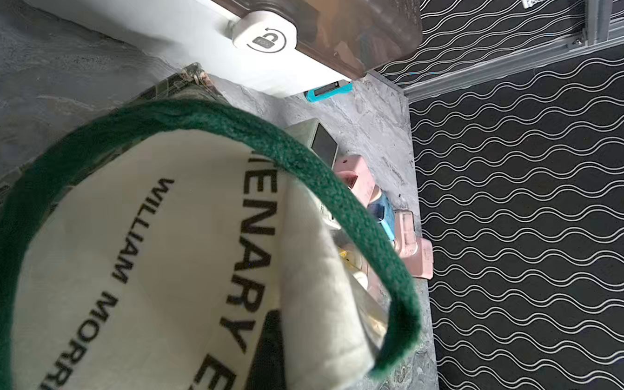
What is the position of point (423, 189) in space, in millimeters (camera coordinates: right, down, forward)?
(323, -21, 938)

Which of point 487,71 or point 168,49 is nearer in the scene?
point 168,49

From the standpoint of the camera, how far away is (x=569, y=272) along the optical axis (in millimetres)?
726

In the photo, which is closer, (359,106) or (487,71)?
(359,106)

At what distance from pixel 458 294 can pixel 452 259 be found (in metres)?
0.083

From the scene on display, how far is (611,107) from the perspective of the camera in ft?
2.251

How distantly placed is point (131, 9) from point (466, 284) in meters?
0.896

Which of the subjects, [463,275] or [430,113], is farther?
[430,113]

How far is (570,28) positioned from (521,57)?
0.104m

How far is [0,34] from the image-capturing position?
21.0 centimetres

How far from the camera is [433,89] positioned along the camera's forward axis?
0.899m

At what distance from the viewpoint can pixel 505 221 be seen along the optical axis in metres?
0.805

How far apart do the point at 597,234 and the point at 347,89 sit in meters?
0.600

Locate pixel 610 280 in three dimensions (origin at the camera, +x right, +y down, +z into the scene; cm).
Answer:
(60.0, 15.6, 68.6)

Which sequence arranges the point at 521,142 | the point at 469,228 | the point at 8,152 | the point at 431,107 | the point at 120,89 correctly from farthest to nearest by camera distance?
the point at 431,107 > the point at 469,228 > the point at 521,142 > the point at 120,89 > the point at 8,152

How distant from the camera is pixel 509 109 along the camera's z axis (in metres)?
0.806

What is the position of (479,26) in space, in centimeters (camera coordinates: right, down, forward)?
(35.5, -33.8, 65.1)

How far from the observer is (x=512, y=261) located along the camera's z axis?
0.794m

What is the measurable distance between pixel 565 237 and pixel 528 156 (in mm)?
183

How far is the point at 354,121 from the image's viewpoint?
63.4cm

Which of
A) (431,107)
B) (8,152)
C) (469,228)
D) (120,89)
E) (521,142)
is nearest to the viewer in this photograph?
(8,152)

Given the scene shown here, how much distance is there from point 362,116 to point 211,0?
1.619 ft

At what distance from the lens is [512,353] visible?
2.587 feet
